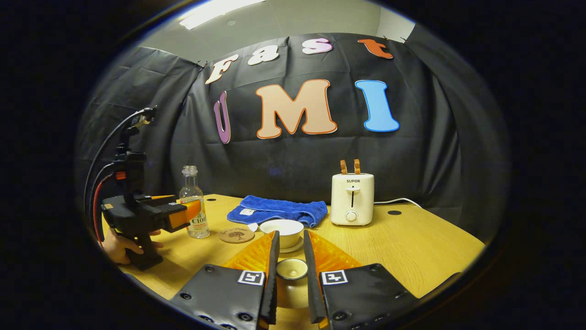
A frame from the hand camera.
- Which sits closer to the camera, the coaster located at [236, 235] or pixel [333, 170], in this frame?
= coaster located at [236, 235]
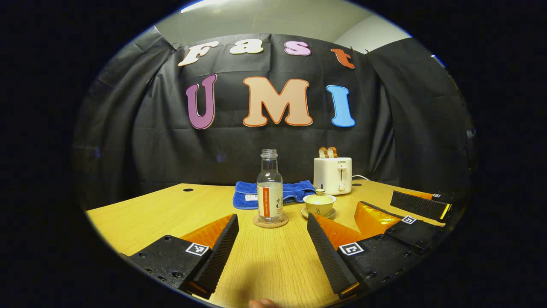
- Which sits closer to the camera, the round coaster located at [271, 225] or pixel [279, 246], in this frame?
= pixel [279, 246]
